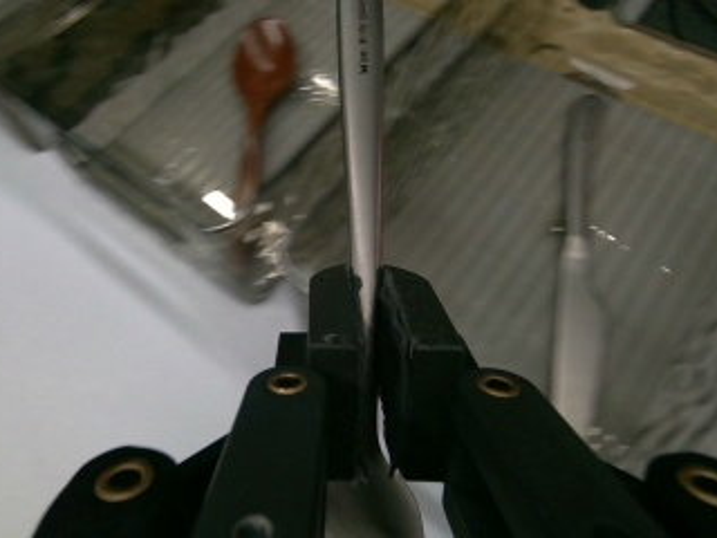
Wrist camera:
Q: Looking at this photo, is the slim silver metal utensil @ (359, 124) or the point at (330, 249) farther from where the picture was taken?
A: The point at (330, 249)
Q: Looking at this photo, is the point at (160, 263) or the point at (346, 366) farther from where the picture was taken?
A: The point at (160, 263)
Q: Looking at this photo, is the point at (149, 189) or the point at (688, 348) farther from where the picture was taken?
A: The point at (149, 189)
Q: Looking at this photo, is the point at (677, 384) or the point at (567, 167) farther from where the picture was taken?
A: The point at (567, 167)
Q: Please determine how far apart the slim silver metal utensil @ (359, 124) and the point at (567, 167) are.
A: Roughly 0.22 m
